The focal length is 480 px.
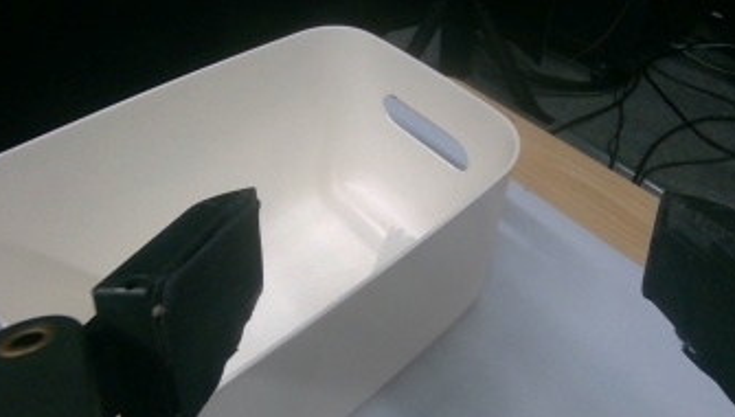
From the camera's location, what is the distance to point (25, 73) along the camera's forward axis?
1.01 metres

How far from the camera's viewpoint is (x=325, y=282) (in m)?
0.36

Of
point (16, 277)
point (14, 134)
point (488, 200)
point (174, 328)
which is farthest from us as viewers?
point (14, 134)

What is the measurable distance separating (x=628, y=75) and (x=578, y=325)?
1.52 m

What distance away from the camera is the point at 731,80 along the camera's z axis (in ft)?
4.93

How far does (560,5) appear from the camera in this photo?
138.4cm

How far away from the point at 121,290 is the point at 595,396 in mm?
312

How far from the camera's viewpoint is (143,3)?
105.3 cm

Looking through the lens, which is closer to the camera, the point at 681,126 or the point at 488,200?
the point at 488,200

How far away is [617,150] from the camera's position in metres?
1.34

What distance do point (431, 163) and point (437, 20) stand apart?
4.129ft

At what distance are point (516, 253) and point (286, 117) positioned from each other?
20.6 centimetres

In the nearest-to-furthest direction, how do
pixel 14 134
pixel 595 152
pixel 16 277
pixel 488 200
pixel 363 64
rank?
pixel 488 200 < pixel 16 277 < pixel 363 64 < pixel 14 134 < pixel 595 152

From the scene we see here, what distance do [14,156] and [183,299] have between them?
9.63 inches

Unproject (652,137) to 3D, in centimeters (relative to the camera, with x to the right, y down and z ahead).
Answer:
(86.3, -21.5, 136.6)

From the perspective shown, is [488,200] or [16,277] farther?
[16,277]

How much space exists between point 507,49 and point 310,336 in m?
1.40

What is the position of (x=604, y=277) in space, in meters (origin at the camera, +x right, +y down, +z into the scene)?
(0.180, 0.053, 0.350)

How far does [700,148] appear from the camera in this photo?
131.6 centimetres

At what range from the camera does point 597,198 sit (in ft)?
1.41

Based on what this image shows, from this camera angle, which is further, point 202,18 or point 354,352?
point 202,18

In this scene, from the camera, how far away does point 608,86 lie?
153.0cm

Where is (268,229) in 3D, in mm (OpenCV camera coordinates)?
(-80, 17, 398)
